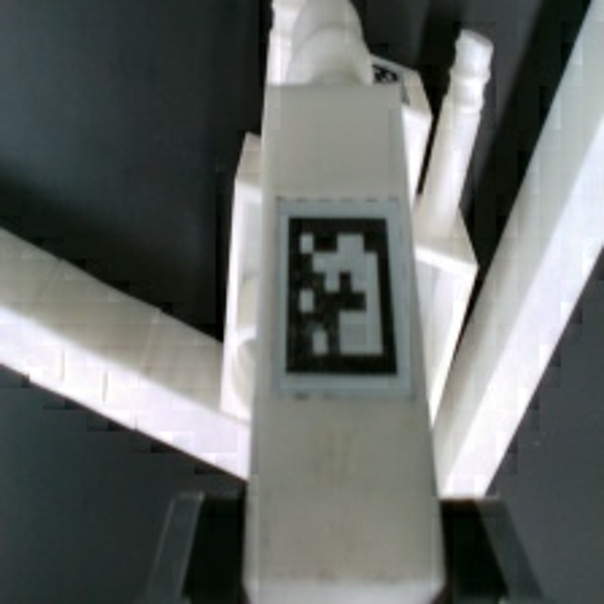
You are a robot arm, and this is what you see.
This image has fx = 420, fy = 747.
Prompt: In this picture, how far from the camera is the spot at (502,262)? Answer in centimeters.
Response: 19.8 centimeters.

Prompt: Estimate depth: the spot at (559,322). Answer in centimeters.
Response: 18.1 centimeters.

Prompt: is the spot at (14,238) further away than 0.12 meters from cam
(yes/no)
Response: Yes.

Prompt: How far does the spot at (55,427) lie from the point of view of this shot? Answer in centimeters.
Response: 25.3 centimeters.

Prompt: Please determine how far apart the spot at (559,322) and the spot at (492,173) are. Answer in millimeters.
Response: 46 millimeters.

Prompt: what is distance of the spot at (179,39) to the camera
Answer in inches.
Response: 7.1 inches.

